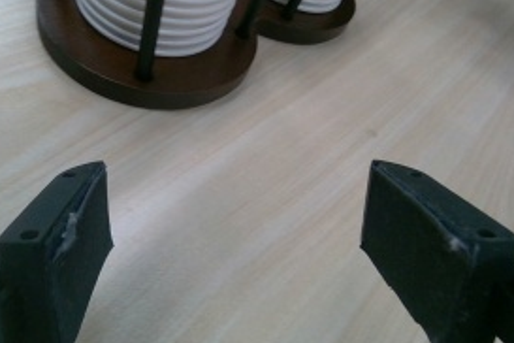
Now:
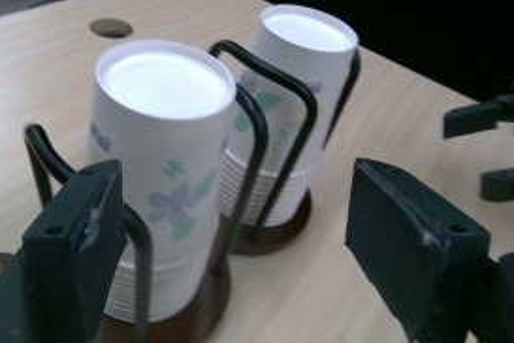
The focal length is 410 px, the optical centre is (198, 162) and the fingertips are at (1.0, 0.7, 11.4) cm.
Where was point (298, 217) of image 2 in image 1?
[338, 14]
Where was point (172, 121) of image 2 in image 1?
out of view
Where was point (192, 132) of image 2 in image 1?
out of view
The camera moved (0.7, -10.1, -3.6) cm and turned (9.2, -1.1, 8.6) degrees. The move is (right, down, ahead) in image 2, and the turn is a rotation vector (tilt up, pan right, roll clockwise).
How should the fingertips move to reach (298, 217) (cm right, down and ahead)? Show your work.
Match in image 1: (338, 14)
Lens distortion: small
Corrected for the turn = (338, 14) rotated by (-9.2, 1.1, -8.6) degrees = (322, 65)
Shift in y = 65 - 217 = -152 px
Pixels from centre = 65 - 162 = -97 px
Depth = (focal length * move down - pixels from centre * move ahead) / shift = (410 * (-10.1) - (-97) * (-3.6)) / (-152) = (-4141 - 349.2) / (-152) = -4490.2 / (-152) = 29.5 cm
Right of the camera = (x - centre x) * depth / focal length = (298 - 198) * 29.5 / 410 = 7.2 cm
Down from the camera = (y - centre y) * depth / focal length = (217 - 162) * 29.5 / 410 = 4.0 cm
Offset = (right, down, depth) - fingertips = (7.2, 4.0, 29.5) - (1.0, 0.7, 11.4) = (6.2, 3.3, 18.1) cm
Between the fingers? no
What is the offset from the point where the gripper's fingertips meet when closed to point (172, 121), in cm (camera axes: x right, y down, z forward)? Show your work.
Match in image 1: out of view, so can't triangulate
Estimated depth: about 13.9 cm
Right of the camera = (x - centre x) * depth / focal length = (172 - 198) * 13.9 / 410 = -0.9 cm
Down from the camera = (y - centre y) * depth / focal length = (121 - 162) * 13.9 / 410 = -1.4 cm
Offset = (right, down, depth) - fingertips = (-0.9, -1.4, 13.9) - (1.0, 0.7, 11.4) = (-1.9, -2.1, 2.5) cm
Between the fingers? no
